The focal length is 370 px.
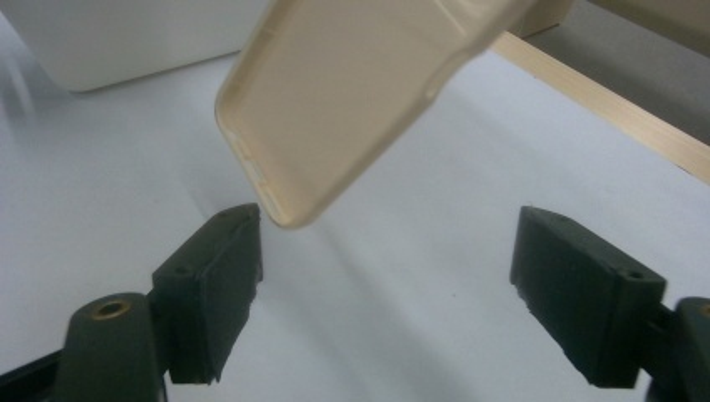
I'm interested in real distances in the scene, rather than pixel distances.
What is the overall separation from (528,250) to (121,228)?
221mm

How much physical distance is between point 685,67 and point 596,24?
50.6cm

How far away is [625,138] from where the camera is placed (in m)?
0.31

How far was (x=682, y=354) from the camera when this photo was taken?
57 mm

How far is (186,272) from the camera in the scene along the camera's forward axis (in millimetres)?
66

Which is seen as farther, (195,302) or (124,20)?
(124,20)

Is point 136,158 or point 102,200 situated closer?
point 102,200

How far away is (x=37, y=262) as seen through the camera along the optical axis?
20.0cm

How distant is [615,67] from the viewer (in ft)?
5.93

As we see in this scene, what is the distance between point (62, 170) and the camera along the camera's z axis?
238mm

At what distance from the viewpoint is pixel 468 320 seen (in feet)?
0.66

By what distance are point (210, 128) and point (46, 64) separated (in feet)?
0.40

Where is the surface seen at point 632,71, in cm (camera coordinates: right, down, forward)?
(138.4, -64.5, 179.9)

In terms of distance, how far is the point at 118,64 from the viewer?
0.28 m

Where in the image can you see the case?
(335,108)

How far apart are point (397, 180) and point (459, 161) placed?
2.12 inches

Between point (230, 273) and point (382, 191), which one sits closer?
point (230, 273)

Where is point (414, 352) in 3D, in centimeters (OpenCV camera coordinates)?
(3.1, 7.9, 18.9)
